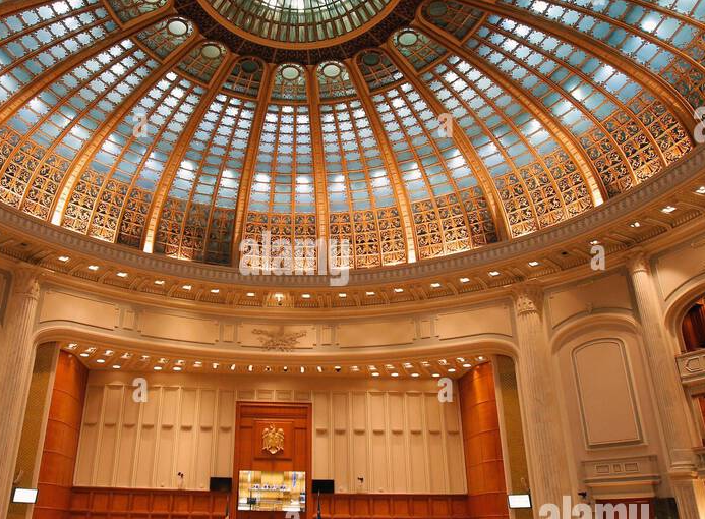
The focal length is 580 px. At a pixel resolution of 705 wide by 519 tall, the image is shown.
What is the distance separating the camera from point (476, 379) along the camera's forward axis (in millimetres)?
24924

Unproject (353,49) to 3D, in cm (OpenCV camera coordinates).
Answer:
(-10, -748, 2177)

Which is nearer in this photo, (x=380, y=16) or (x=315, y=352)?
(x=380, y=16)

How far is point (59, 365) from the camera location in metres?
21.6

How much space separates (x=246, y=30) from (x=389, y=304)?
12.1 metres

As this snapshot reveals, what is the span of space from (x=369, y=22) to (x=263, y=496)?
19.2m

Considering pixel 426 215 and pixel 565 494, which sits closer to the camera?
pixel 565 494

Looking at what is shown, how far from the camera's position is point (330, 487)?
923 inches

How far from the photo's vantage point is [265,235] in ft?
83.7

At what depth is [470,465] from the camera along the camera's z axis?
25088 mm

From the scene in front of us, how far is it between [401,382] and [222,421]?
330 inches

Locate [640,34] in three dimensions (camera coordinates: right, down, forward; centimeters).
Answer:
(845, -661, 1896)

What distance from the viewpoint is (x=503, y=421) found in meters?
22.8

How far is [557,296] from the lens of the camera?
22.2 m

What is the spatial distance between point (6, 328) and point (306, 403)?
1275cm

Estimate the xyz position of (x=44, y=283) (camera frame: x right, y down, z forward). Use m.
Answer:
(-11.68, 0.94, 20.77)

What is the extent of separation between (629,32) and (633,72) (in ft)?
3.97

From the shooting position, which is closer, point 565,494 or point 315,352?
point 565,494

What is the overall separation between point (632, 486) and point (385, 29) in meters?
17.0

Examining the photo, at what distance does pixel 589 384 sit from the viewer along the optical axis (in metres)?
20.3

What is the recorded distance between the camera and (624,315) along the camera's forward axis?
66.3ft
